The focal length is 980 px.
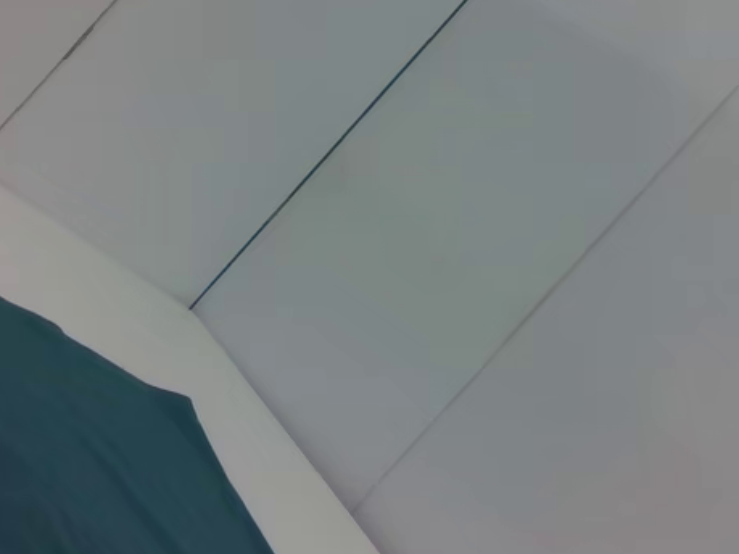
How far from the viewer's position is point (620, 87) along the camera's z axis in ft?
3.735

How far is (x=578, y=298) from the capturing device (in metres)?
1.069

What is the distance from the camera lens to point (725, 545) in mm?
905

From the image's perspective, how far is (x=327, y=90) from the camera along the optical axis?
1.245 metres

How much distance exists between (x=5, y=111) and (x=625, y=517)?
2.437 feet

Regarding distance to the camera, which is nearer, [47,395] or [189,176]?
[47,395]

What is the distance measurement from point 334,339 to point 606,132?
0.399m

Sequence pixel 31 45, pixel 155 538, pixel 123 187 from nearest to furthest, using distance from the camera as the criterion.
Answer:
pixel 155 538, pixel 31 45, pixel 123 187

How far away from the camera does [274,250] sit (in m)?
1.295

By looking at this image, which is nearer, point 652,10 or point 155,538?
point 155,538

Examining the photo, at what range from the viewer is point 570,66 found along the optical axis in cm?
117.9

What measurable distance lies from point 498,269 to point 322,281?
0.235 meters

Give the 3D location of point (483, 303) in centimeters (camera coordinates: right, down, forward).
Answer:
(12.9, 3.0, 112.1)

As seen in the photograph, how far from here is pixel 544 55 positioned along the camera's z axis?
47.33 inches

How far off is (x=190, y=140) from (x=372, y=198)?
0.795 ft

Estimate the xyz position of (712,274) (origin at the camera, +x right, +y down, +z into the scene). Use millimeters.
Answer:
(341, -3, 1007)

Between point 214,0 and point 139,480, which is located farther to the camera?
point 214,0

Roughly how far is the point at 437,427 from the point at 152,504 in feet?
1.608

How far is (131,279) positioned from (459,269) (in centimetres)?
39.4

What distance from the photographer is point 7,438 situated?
1.851 ft

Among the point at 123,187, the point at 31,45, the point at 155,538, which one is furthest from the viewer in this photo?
the point at 123,187

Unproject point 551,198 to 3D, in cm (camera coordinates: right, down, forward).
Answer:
(20.6, -8.9, 112.8)

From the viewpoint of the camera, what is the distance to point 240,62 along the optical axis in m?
1.147
